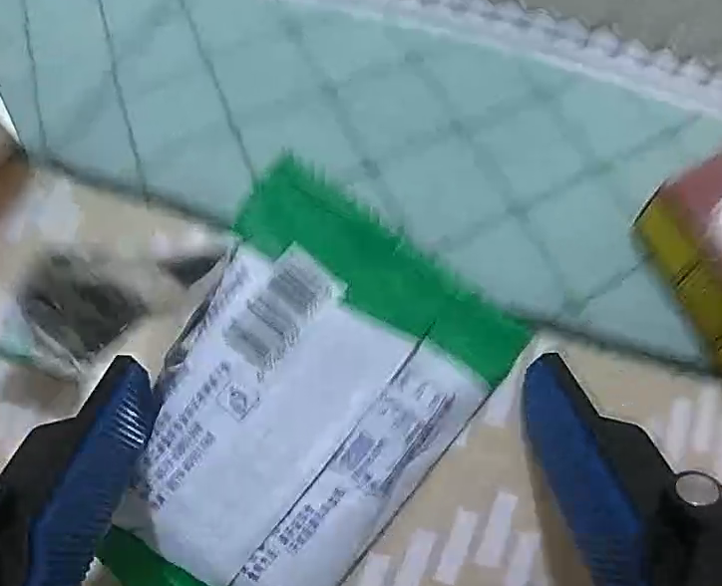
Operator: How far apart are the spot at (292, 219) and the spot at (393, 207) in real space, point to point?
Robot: 2.7 cm
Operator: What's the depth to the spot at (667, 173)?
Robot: 14.5 cm
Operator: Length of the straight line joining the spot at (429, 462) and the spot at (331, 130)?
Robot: 8.4 cm
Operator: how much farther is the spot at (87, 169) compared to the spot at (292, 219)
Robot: 2.1 cm
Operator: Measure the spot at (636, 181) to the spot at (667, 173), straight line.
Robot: 1.0 cm
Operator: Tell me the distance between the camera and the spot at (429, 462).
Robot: 12.2 cm
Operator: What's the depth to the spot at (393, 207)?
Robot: 14.4 cm
